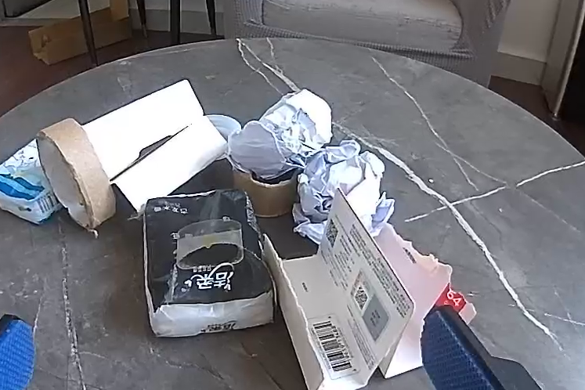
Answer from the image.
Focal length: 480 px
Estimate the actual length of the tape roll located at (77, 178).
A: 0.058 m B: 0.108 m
A
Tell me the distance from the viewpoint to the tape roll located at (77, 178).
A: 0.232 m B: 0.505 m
A
